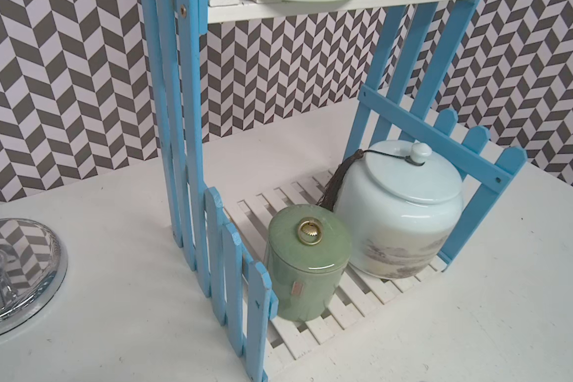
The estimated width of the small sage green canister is 2.9 inches.
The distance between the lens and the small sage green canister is 12.4 inches.
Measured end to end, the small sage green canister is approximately 4.5 inches.
